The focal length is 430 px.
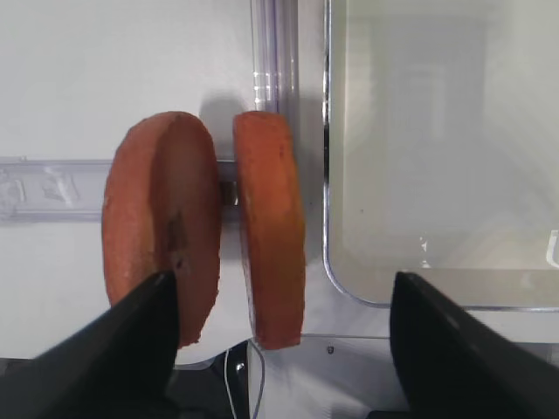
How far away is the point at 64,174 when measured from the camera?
0.768 ft

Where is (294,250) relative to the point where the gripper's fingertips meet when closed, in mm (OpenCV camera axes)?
(3, -9, 11)

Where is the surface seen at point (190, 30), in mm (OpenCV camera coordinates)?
(-43, -77, 208)

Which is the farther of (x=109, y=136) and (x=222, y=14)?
(x=109, y=136)

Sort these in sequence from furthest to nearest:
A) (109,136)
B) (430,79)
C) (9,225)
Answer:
(9,225), (109,136), (430,79)

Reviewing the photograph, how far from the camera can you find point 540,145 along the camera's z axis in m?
0.21

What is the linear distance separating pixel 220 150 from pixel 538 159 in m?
0.16

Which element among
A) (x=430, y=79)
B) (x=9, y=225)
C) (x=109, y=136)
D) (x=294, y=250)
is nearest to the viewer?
(x=294, y=250)

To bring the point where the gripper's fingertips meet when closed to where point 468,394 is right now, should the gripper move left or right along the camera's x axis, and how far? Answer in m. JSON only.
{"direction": "right", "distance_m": 0.032}

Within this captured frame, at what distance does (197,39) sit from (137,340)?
0.16 m

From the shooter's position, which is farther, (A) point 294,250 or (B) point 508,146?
(B) point 508,146

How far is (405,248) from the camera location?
231mm

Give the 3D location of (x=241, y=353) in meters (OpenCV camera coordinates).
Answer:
(-0.052, 0.215, 0.568)

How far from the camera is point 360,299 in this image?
0.21 meters

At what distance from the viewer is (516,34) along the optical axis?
196 millimetres

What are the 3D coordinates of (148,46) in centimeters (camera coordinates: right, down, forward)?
(-6.5, -7.1, 21.2)

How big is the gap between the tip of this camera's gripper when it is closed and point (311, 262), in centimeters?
11.8

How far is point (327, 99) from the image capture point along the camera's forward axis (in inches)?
7.99

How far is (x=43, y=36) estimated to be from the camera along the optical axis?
215 mm

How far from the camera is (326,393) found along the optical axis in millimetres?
539

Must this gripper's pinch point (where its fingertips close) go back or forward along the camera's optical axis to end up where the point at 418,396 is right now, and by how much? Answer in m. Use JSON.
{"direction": "back", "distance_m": 0.021}

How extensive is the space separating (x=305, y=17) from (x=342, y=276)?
0.13 metres

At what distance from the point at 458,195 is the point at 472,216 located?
0.54 inches

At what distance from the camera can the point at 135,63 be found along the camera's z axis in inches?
8.46

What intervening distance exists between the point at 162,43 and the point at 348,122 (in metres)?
0.10

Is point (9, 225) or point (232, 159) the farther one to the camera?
point (9, 225)
